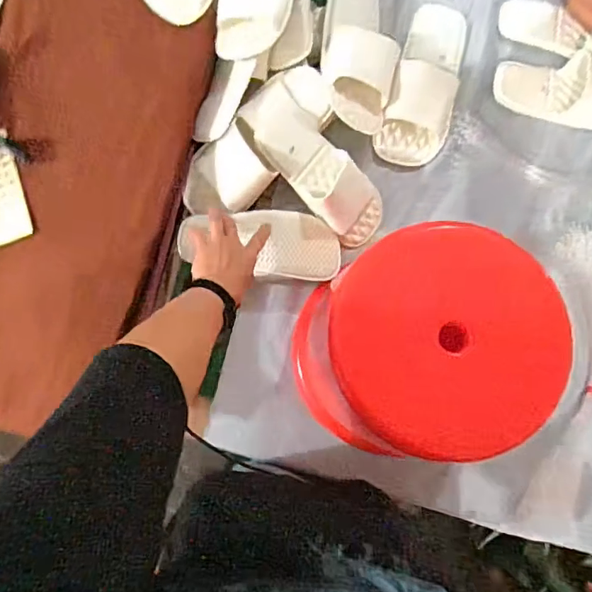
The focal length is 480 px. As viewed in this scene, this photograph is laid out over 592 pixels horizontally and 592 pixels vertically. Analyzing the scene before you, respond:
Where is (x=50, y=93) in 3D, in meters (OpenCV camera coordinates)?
(-0.349, -0.286, 0.686)

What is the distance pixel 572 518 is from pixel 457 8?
82.9 cm

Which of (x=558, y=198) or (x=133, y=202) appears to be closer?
(x=133, y=202)

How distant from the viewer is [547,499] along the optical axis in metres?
0.720

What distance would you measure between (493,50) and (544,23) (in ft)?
0.297

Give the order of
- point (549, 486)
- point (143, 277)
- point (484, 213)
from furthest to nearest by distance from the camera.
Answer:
1. point (484, 213)
2. point (549, 486)
3. point (143, 277)

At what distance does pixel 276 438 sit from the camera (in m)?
0.726

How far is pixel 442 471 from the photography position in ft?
2.305

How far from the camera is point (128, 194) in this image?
69.1cm

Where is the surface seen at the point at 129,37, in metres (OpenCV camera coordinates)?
(-0.245, -0.376, 0.719)

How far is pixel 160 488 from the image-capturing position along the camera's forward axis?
32.2cm

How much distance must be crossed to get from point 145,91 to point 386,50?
1.196 feet

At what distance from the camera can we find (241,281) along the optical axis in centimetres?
63.0

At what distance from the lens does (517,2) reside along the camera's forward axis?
0.872m

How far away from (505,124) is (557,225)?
17.9 centimetres

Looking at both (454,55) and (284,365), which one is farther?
(454,55)

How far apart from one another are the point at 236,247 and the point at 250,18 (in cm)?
32.7

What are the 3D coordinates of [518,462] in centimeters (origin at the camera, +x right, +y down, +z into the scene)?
(32.8, 24.9, 72.4)

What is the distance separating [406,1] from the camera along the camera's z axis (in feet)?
2.801

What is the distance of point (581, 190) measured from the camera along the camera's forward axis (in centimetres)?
82.6

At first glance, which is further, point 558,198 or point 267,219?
point 558,198

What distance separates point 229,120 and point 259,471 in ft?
1.611

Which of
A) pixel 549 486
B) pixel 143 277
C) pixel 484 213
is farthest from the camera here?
pixel 484 213
